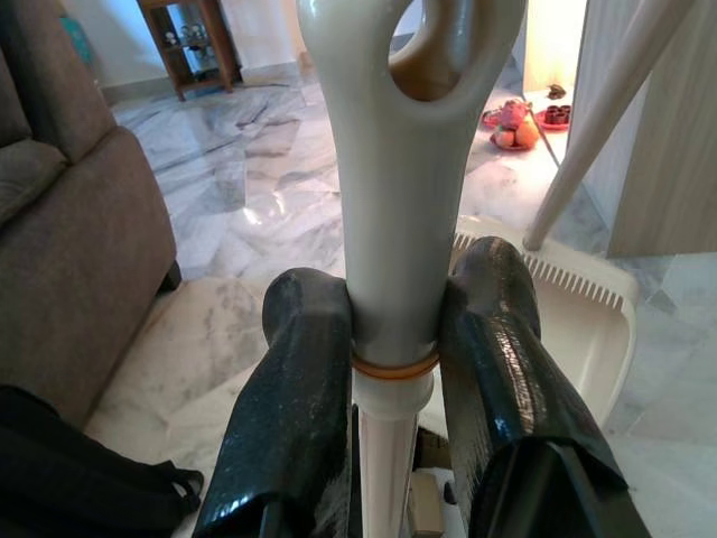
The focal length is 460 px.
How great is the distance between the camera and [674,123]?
852mm

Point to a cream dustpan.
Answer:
(566, 296)

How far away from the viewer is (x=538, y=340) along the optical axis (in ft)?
0.24

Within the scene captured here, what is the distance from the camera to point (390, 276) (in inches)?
3.26

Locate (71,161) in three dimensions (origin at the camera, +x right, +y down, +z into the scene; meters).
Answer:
(-0.567, -0.200, 0.886)

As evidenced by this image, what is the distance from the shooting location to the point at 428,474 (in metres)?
0.66

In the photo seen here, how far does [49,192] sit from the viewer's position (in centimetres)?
82.9

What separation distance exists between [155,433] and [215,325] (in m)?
0.29

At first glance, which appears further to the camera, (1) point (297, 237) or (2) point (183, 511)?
(1) point (297, 237)

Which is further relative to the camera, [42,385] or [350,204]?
[42,385]

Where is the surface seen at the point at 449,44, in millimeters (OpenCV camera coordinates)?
(12, -31, 64)

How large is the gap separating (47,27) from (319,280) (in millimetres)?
1067

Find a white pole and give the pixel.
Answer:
(605, 112)

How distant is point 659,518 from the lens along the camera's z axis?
0.67m

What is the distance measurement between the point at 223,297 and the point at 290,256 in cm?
21.8

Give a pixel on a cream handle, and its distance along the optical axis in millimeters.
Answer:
(392, 168), 68 millimeters

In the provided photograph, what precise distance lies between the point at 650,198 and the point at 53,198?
117.6cm

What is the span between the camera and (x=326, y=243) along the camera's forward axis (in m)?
1.32

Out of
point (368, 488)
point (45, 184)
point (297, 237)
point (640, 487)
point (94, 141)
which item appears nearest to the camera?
point (368, 488)

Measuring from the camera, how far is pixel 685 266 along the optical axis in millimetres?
1021
